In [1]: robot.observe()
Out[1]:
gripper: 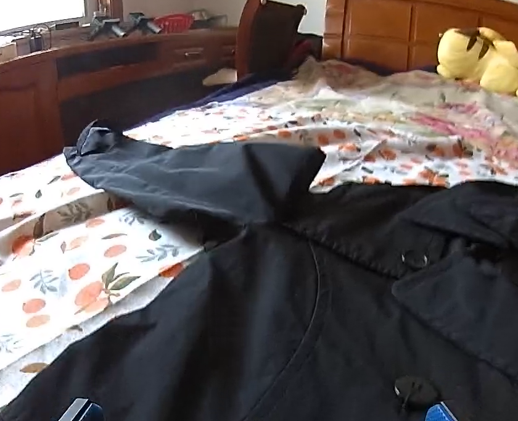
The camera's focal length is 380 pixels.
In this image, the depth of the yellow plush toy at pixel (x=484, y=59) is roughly 1202 mm.
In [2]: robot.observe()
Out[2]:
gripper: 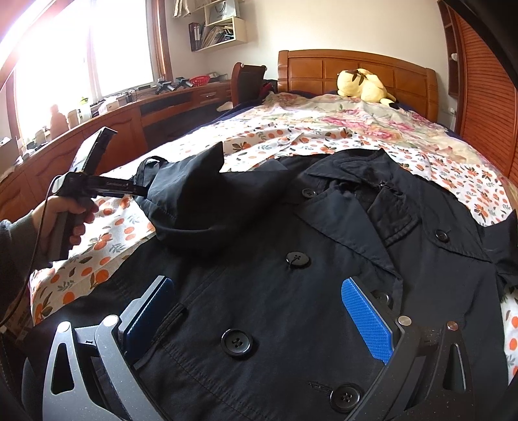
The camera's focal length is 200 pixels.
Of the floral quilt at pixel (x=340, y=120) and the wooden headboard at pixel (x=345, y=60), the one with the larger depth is the wooden headboard.
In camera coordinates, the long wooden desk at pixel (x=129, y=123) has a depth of 869 mm.
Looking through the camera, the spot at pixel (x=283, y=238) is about 235 mm away.
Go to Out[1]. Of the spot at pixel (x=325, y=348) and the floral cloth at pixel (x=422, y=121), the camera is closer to the spot at pixel (x=325, y=348).
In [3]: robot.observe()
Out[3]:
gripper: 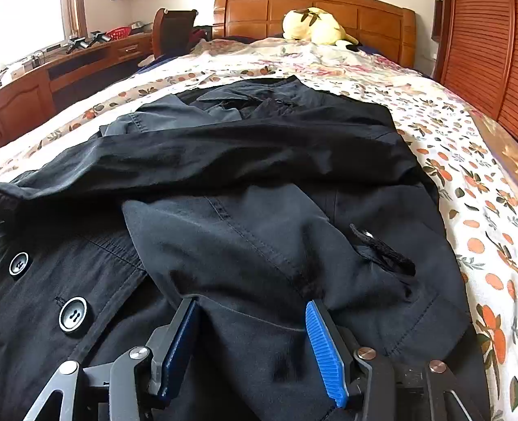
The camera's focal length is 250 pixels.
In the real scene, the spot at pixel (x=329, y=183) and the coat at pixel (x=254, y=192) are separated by 58 mm, point to point.
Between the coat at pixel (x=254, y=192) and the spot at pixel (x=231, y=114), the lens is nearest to the coat at pixel (x=254, y=192).
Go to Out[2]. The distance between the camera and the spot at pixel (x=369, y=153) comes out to 398 mm.
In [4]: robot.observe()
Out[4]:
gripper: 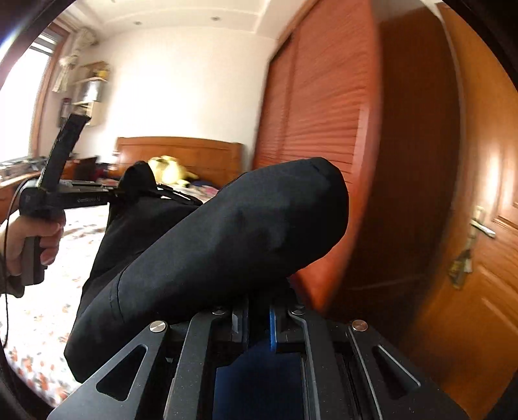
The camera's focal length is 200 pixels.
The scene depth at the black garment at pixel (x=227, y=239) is 75 mm.
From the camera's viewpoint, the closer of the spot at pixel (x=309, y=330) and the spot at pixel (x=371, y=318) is the spot at pixel (x=309, y=330).
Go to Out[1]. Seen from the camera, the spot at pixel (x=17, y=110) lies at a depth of 931 mm.
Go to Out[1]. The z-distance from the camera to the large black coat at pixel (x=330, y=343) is 209 mm.
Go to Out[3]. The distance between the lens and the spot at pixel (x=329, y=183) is 182 mm.
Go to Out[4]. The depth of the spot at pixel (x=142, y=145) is 1656 mm.
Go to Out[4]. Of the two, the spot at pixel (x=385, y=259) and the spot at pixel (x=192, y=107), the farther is the spot at pixel (x=192, y=107).
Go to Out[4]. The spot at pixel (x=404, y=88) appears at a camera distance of 280 mm.
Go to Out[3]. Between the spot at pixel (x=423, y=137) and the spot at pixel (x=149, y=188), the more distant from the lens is the spot at pixel (x=423, y=137).
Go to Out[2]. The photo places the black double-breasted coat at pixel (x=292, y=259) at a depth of 208 mm.
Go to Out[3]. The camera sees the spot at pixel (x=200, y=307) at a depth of 105 mm.
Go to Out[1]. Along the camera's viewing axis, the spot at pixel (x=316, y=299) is 245 mm out.
